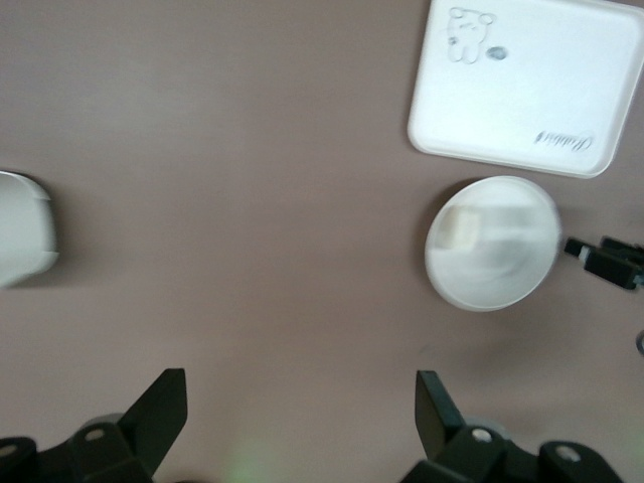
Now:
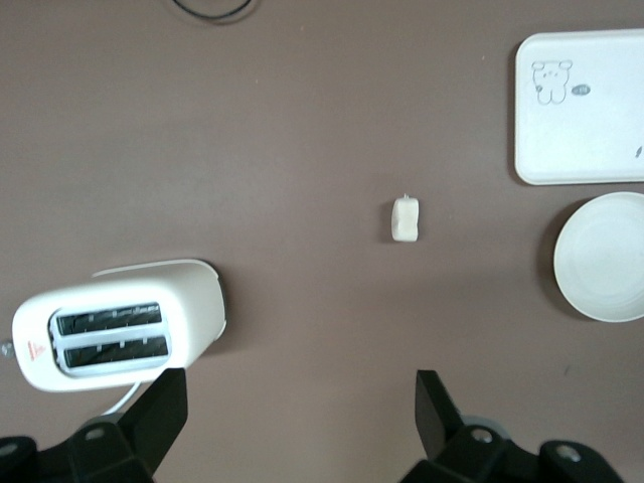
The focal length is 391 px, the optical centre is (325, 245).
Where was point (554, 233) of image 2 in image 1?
[435, 211]
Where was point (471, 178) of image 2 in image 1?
[359, 132]
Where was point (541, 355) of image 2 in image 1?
[401, 332]
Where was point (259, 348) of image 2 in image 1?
[92, 287]
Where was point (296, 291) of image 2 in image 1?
[141, 229]
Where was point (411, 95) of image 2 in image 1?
[304, 16]
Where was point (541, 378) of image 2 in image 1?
[397, 354]
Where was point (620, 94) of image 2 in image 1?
[535, 67]
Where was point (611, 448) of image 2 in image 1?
hidden
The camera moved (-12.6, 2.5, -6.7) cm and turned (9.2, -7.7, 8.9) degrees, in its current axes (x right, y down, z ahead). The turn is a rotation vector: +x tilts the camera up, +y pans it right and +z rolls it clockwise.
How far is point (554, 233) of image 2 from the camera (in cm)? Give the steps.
Match in image 1: (435, 211)
Lens distortion: small
With the camera's turn undone = (435, 211) rotated by (-9.2, 7.7, -8.9) degrees = (491, 252)
Parallax in x = 491 - 554 = -63 px
Pixels from centre = 491 - 325 = 166 px
Depth = (focal length * move right - pixels from centre * move ahead) / parallax = (391 * (-12.6) - 166 * (-6.7)) / (-63) = (-4926.6 - (-1112.2)) / (-63) = -3814.4 / (-63) = 60.5 cm
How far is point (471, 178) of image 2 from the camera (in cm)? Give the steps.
Match in image 1: (359, 132)
Lens distortion: small
With the camera's turn undone = (359, 132) rotated by (-9.2, 7.7, -8.9) degrees = (398, 188)
Parallax in x = 398 - 471 = -73 px
Pixels from centre = 398 - 325 = 73 px
Depth = (focal length * move right - pixels from centre * move ahead) / parallax = (391 * (-12.6) - 73 * (-6.7)) / (-73) = (-4926.6 - (-489.1)) / (-73) = -4437.5 / (-73) = 60.8 cm
